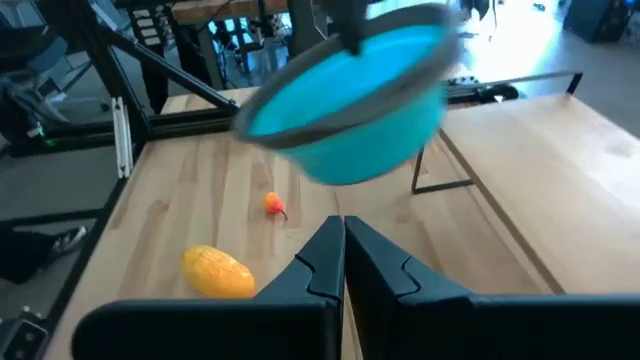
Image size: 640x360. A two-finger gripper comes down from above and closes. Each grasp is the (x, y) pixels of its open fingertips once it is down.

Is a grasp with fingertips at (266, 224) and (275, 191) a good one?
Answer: Yes

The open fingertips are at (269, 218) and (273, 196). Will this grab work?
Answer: Yes

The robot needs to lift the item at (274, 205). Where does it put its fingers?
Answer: [[258, 217], [288, 198]]

